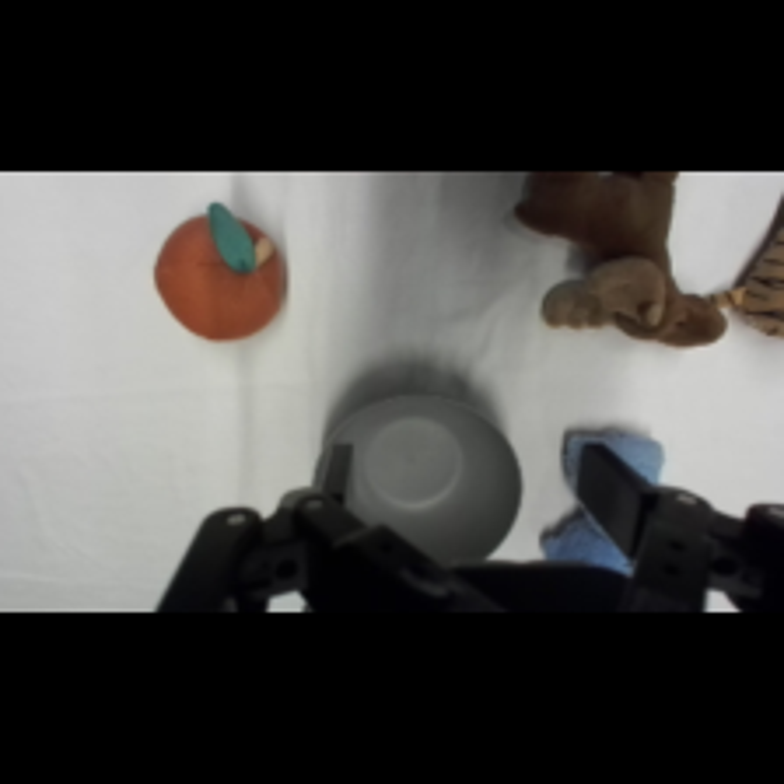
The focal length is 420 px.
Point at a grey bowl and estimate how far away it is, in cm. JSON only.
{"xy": [435, 470], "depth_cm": 41.3}
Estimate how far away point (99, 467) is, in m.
0.422
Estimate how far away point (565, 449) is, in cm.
40.8
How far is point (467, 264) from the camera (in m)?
0.362
